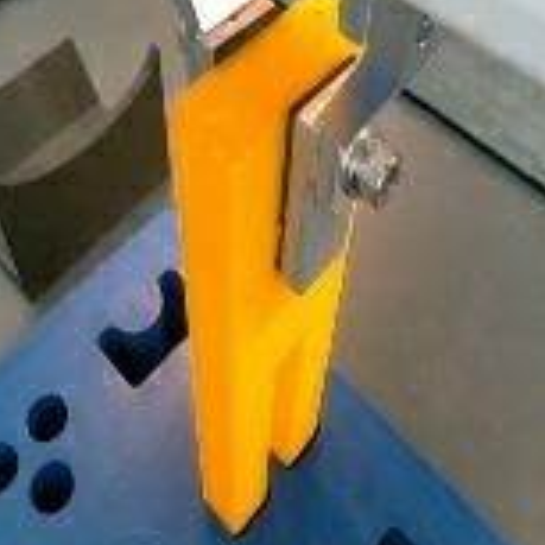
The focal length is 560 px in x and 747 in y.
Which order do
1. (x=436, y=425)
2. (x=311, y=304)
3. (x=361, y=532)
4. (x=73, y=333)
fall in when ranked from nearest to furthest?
(x=311, y=304), (x=361, y=532), (x=73, y=333), (x=436, y=425)

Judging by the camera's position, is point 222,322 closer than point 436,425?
Yes

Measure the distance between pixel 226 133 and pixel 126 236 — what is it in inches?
10.42

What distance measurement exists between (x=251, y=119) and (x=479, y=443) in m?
0.241

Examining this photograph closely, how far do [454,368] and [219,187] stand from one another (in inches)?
9.80

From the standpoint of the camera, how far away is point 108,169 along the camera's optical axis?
343 mm

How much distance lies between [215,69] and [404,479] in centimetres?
16.7

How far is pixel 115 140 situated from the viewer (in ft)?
1.110

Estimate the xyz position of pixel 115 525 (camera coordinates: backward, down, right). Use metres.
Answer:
(-0.221, 0.078, -0.065)

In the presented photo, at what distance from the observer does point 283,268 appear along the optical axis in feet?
0.440

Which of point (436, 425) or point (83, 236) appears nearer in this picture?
point (436, 425)

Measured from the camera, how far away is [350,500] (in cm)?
23.4

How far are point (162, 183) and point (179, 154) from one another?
0.276 m

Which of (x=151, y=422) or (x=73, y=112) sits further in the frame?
(x=73, y=112)

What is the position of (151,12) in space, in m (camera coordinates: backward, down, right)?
(-0.488, -0.168, -0.105)

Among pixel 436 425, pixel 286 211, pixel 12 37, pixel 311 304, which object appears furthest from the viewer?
pixel 12 37

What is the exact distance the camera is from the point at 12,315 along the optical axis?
1.077 ft

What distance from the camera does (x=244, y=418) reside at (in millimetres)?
170

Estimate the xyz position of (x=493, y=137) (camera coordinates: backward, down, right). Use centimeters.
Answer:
(-41.7, -7.2, 15.8)

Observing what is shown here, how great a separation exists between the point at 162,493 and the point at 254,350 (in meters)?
0.102

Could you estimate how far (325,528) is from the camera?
0.227 metres

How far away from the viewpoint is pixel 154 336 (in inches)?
10.98

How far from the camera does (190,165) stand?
0.397 feet
